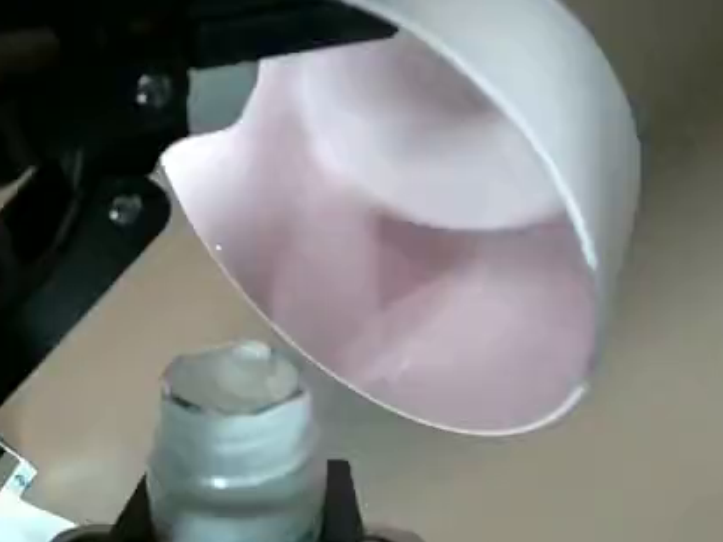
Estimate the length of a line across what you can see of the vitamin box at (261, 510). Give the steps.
Real size ≈ 3.0 cm
Opposite edges: (150, 510), (321, 510)
Size in the image = 321 - 150 = 171 px
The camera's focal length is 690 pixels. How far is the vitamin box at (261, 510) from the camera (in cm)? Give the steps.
Distance = focal length · real size / size in the image = 690 · 3.0 / 171 = 12.1 cm
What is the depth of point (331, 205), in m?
0.217
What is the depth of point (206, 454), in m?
0.113
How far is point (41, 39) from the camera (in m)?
0.094
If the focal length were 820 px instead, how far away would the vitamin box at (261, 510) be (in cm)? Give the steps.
Distance = focal length · real size / size in the image = 820 · 3.0 / 171 = 14.4 cm
